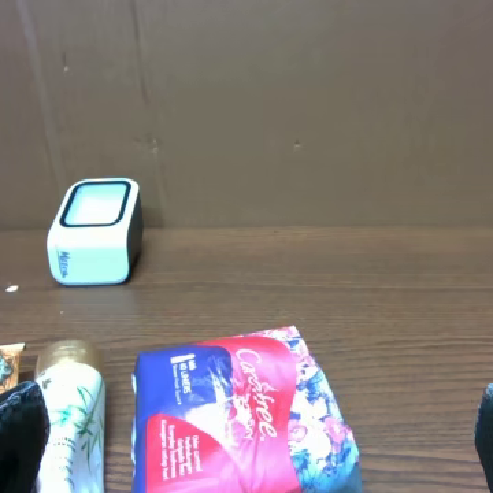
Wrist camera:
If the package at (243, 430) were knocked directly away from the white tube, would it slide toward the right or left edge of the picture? Right.
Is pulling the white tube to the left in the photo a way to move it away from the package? Yes.
